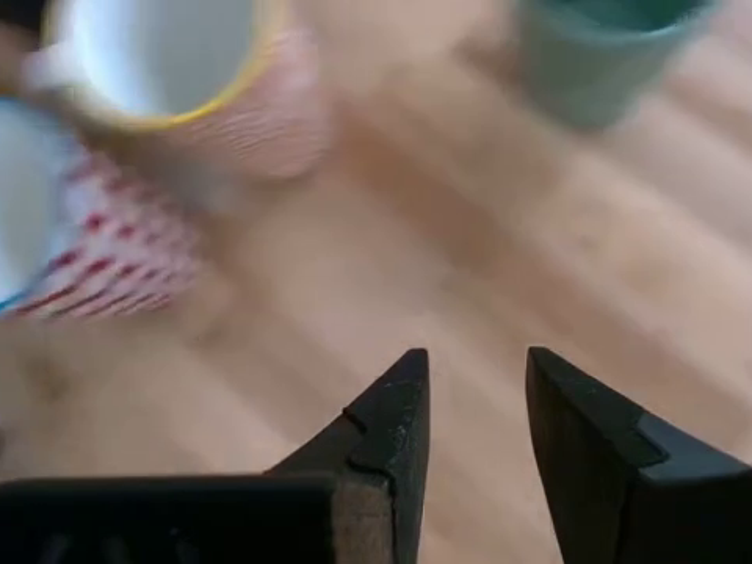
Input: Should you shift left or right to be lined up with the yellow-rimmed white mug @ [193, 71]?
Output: From what I can see, left.
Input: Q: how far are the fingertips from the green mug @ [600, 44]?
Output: 13.3 centimetres from the fingertips.
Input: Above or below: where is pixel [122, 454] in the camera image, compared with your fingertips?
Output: In the camera image, pixel [122, 454] is below the fingertips.
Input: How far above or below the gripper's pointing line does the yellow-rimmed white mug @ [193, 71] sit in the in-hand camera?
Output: Nudge it 6.4 centimetres up.
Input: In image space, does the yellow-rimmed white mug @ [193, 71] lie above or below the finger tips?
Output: The yellow-rimmed white mug @ [193, 71] appears above the finger tips in the photo.
